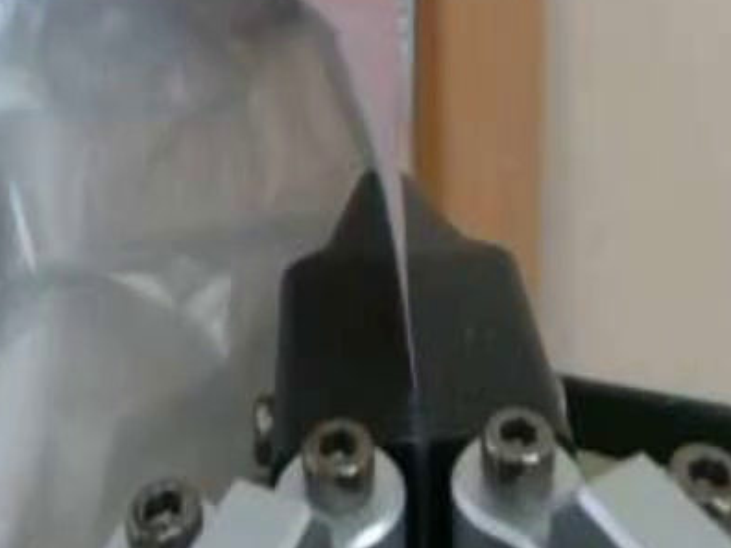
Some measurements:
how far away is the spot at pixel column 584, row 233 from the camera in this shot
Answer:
about 28.2 inches
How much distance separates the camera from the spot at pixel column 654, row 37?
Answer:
about 25.3 inches
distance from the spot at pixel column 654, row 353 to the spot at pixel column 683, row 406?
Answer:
about 1.6 inches
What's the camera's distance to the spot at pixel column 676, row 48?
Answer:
about 25.2 inches
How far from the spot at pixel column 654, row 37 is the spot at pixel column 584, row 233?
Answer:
about 5.1 inches
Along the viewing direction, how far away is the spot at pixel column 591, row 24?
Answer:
about 25.7 inches
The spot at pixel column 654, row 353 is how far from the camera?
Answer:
about 29.0 inches
